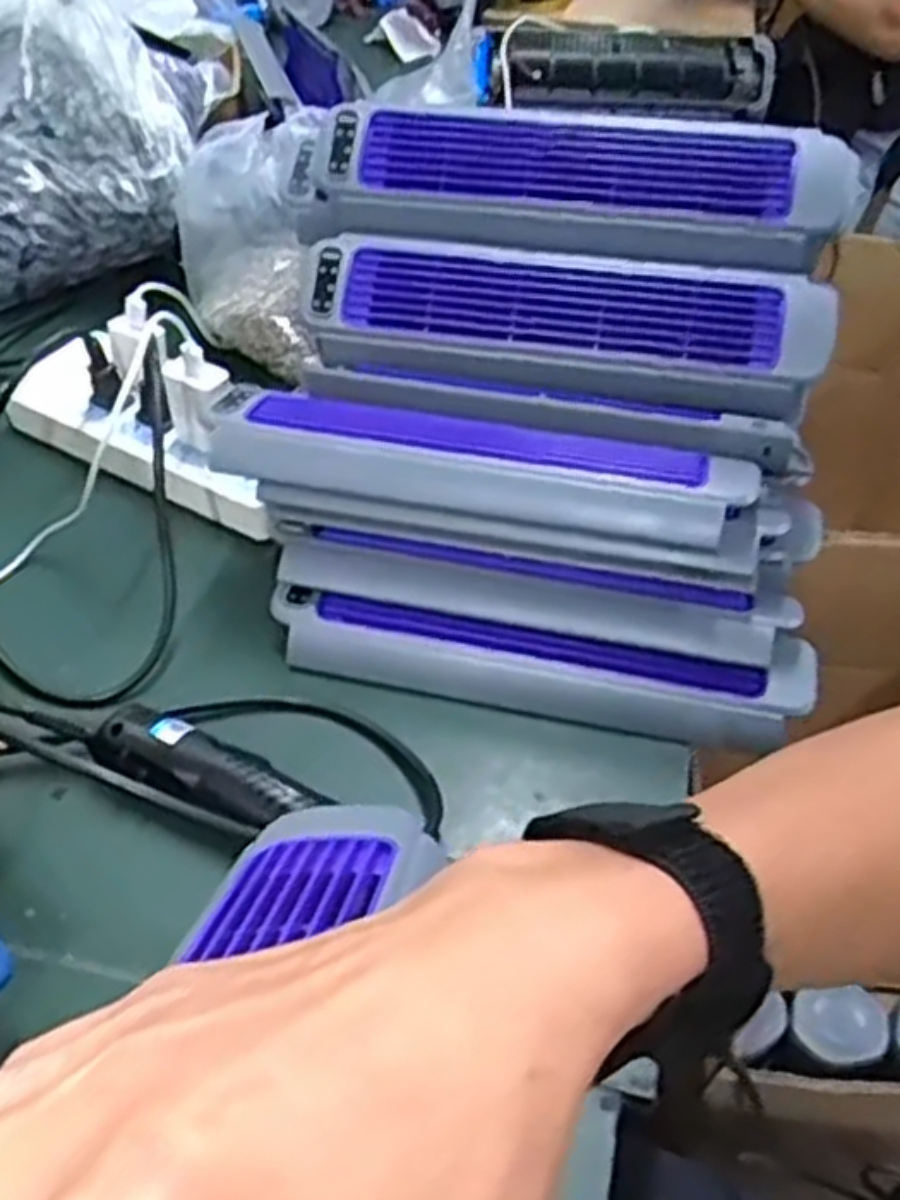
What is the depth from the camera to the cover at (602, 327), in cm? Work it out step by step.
Opposite edges: (309, 290), (831, 355)
Physical size across the view ≈ 30.3 cm
Size in pixels = √((831 - 309)² + (355 - 290)²) = 526 px
Focal length ≈ 1110 px
Distance from the camera = focal length · physical size / size in pixels = 1110 · 30.3 / 526 = 63.9 cm
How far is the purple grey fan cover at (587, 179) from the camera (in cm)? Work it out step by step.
Opposite edges: (327, 148), (858, 183)
Physical size across the view ≈ 31.4 cm
Size in pixels = √((858 - 327)² + (183 - 148)²) = 532 px
Distance from the camera = focal length · physical size / size in pixels = 1110 · 31.4 / 532 = 65.5 cm
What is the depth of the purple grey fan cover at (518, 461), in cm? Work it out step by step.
Opposite edges: (214, 426), (752, 506)
Physical size across the view ≈ 29.6 cm
Size in pixels = √((752 - 214)² + (506 - 426)²) = 544 px
Distance from the camera = focal length · physical size / size in pixels = 1110 · 29.6 / 544 = 60.4 cm
